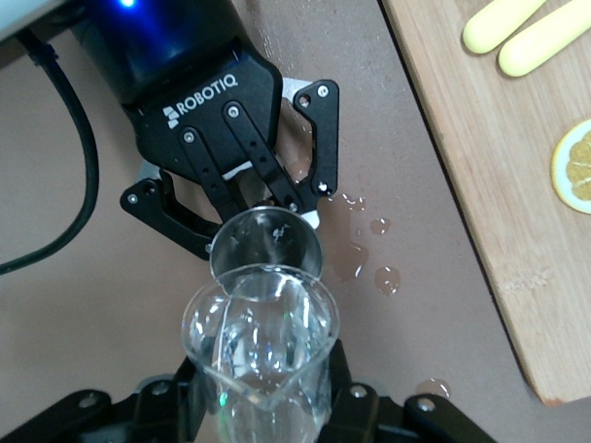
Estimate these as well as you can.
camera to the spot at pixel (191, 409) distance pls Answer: 12.3 cm
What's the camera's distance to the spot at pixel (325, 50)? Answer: 25.2 cm
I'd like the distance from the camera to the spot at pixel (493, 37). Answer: 21.7 cm
